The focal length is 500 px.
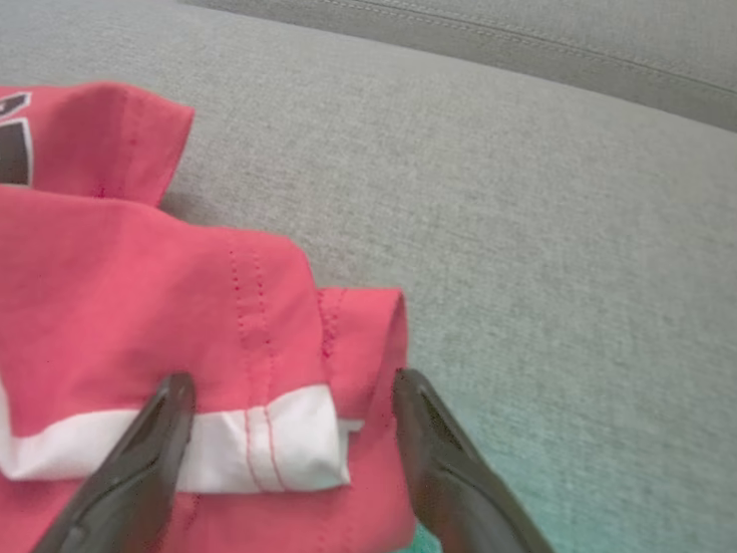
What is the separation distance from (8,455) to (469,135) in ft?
0.604

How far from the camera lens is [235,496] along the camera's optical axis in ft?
0.302

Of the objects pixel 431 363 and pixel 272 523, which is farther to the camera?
pixel 431 363

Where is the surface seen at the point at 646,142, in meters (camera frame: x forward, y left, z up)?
(0.236, -0.115, 0.055)

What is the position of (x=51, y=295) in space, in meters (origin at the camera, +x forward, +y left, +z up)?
(0.097, 0.068, -0.003)

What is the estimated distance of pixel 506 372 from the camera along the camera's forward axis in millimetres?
129

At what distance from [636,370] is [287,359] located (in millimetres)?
94

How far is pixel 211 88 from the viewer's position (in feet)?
0.641

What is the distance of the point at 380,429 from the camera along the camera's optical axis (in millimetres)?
107

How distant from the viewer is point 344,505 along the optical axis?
9.5cm

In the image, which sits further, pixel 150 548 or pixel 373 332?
pixel 373 332

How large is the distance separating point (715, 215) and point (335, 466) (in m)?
0.178

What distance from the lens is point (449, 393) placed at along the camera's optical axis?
0.121 meters

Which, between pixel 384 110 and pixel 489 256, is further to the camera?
pixel 384 110

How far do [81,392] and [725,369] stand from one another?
16.3 cm

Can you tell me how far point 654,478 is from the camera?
0.118 metres

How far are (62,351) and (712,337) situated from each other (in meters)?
0.171

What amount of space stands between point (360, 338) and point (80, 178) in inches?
3.07

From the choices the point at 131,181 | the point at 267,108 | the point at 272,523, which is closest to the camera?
the point at 272,523

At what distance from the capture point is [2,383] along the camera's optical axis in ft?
0.279

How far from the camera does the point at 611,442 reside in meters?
0.122

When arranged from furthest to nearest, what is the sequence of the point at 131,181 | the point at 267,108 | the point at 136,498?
the point at 267,108 → the point at 131,181 → the point at 136,498

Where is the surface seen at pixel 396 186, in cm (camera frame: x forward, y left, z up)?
(17.2, -0.8, 2.9)
